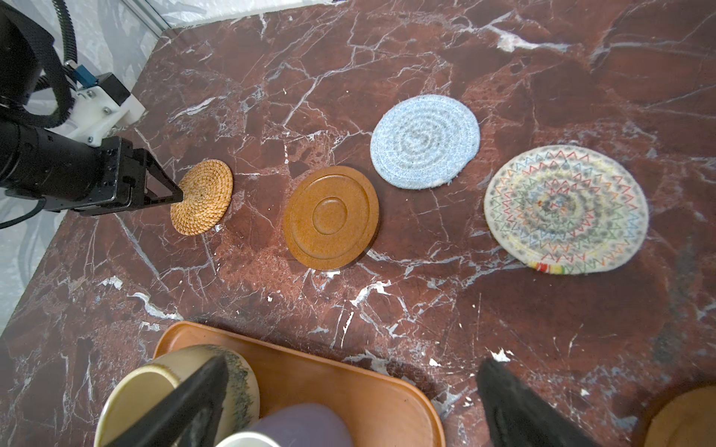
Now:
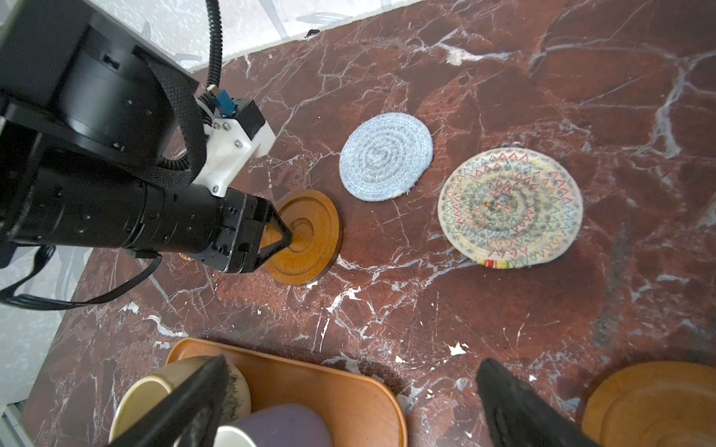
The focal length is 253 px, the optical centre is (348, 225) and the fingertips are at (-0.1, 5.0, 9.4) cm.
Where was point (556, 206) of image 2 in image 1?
[619, 212]
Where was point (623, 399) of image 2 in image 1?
[690, 422]
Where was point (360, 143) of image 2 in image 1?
[396, 124]
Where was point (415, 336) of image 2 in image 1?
[453, 338]
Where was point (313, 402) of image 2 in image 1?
[333, 403]
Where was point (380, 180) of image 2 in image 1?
[418, 167]
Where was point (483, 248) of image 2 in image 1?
[536, 250]
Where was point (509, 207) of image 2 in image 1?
[566, 209]
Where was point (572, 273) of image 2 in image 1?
[632, 285]
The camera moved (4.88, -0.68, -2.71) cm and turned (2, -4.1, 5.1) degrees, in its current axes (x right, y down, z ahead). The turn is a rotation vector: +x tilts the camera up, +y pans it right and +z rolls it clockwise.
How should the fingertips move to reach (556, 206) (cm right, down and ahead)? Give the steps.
In image 1: (619, 212)
Lens distortion: small
Without the rotation = (619, 212) rotated by (-2, 4.1, -5.1) degrees = (658, 193)
Shift in x = 658 - 556 = 102 px
Pixels from centre = 658 - 348 = 310 px
Depth = (focal length * move right - pixels from centre * move ahead) / shift = (253 * 4.88 - 310 * (-2.71)) / 102 = (1234.64 - (-840.1)) / 102 = 2074.74 / 102 = 20.3 cm
Right of the camera: about 16.8 cm
Down from the camera: about -1.4 cm
Offset = (right, down, depth) - fingertips = (16.8, -1.4, 20.3) - (-0.1, 5.0, 9.4) = (16.9, -6.4, 10.9) cm
Between the fingers? no
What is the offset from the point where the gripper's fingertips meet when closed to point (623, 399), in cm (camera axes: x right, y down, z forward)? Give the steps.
In image 1: (690, 422)
Lens distortion: small
Without the rotation = (690, 422) rotated by (-2, 4.1, -5.1) degrees = (778, 424)
Shift in x = 778 - 623 = 155 px
Pixels from centre = 778 - 348 = 430 px
Depth = (focal length * move right - pixels from centre * move ahead) / shift = (253 * 4.88 - 430 * (-2.71)) / 155 = (1234.64 - (-1165.3)) / 155 = 2399.94 / 155 = 15.5 cm
Right of the camera: about 16.9 cm
Down from the camera: about 10.0 cm
Offset = (right, down, depth) - fingertips = (16.9, 10.0, 15.5) - (-0.1, 5.0, 9.4) = (17.0, 5.0, 6.1) cm
Between the fingers? no
